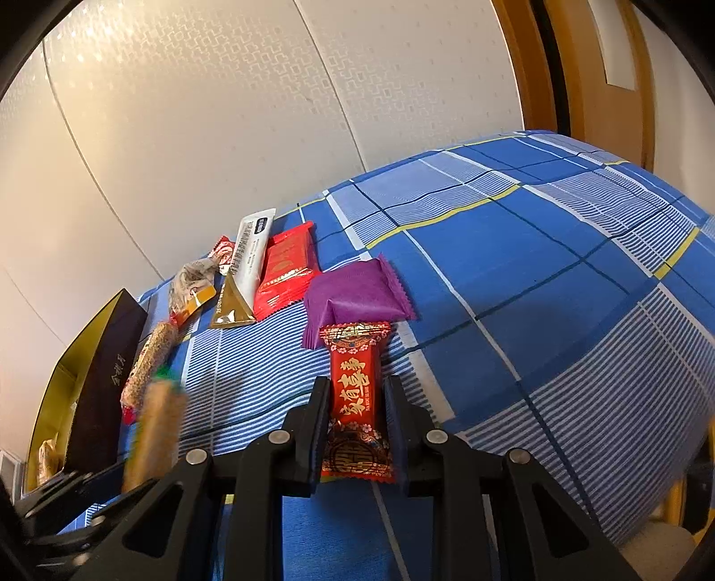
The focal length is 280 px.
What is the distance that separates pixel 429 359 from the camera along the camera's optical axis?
131mm

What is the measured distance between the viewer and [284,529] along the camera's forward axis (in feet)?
0.303

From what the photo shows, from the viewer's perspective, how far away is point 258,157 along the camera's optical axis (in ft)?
1.090

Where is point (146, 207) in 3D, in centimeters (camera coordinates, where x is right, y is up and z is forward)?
(-32.5, 16.1, 31.3)

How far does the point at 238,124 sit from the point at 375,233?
0.270 m

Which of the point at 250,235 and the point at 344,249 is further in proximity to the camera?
the point at 250,235

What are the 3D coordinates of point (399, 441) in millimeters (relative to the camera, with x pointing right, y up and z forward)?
(14, -41, 78)

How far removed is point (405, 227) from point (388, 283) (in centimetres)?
8.9

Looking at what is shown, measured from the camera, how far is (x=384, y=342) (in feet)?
0.451

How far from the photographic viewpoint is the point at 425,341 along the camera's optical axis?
0.455ft

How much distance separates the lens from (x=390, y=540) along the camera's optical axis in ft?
0.260

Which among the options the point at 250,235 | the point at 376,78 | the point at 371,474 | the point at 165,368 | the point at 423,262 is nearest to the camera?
the point at 371,474

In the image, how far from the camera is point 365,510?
0.300 feet

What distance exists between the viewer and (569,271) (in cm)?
13.1

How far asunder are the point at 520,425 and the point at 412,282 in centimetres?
10.9

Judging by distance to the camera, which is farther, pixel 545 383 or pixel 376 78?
pixel 376 78

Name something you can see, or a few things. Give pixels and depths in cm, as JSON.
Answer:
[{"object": "purple packet", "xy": [358, 291], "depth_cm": 14.9}, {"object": "white-and-gold stick sachet", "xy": [246, 268], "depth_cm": 23.4}, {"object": "red packet", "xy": [286, 268], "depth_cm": 20.8}, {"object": "cracker pack", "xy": [157, 429], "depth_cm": 10.2}, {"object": "red-and-gold candy bar", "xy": [355, 358], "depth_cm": 12.3}]

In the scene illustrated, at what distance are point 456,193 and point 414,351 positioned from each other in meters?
0.179
